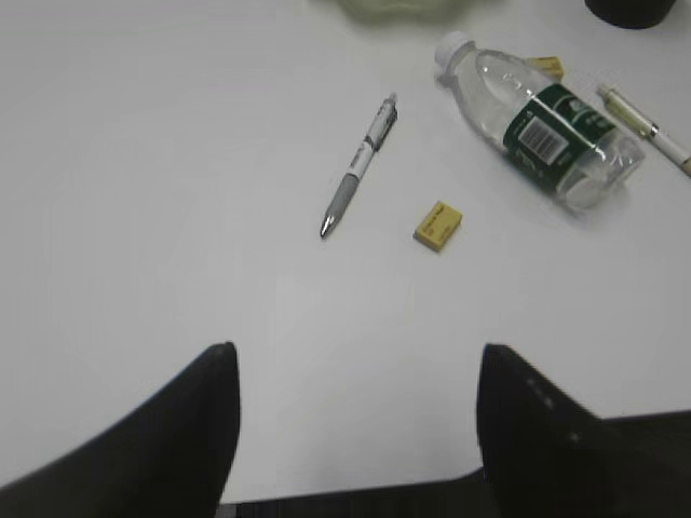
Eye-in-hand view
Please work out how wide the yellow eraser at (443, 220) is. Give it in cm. Approx. 2.1 cm
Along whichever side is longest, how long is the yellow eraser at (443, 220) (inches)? Approx. 1.3 in
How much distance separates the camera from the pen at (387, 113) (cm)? Approx. 42.4 cm
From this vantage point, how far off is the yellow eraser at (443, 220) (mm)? Approx. 376 mm
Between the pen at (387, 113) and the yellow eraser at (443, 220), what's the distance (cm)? Approx. 10.6 cm
